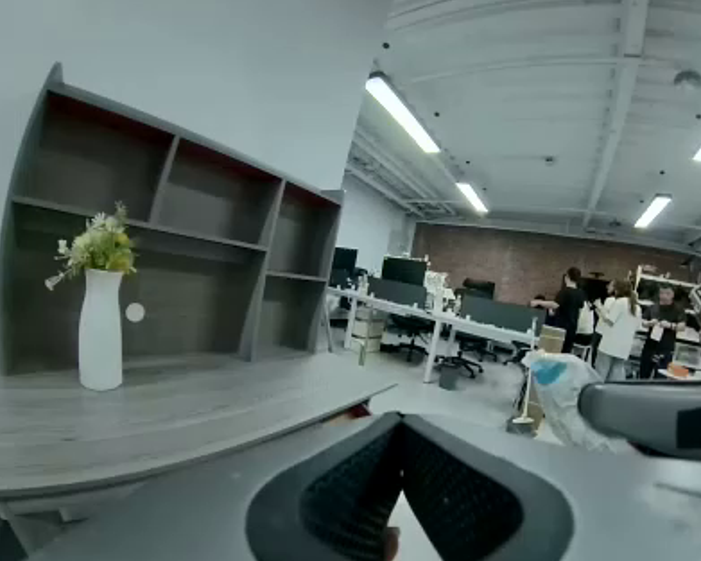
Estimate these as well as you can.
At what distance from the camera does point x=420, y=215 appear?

536.0 cm

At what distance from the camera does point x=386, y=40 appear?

180.3 cm

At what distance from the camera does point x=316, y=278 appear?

93.3 cm

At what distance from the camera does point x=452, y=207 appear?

494.5 cm

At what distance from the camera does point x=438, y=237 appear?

533.6 cm

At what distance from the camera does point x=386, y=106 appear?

207.7 cm

